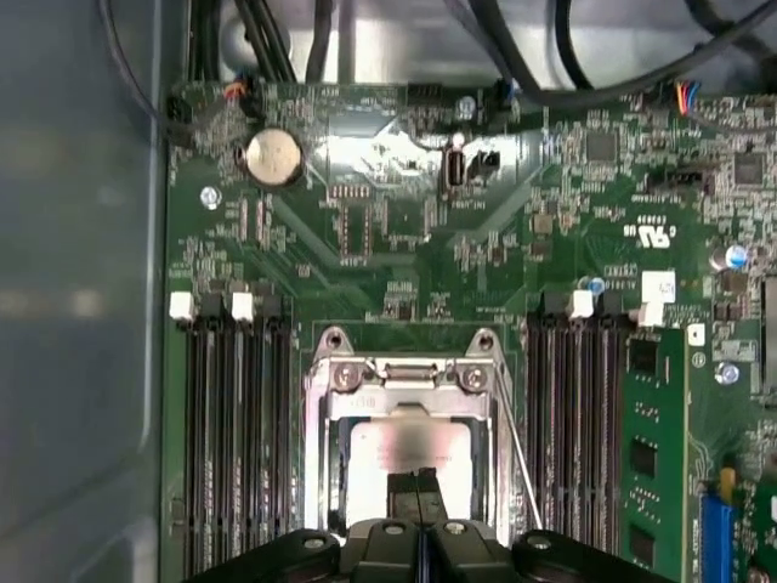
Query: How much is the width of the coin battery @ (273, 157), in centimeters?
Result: 2.0 cm
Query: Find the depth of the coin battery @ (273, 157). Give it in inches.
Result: 6.8 in
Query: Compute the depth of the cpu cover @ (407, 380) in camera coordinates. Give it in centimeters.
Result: 17.1 cm
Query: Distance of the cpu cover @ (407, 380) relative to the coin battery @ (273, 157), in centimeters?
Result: 9.3 cm
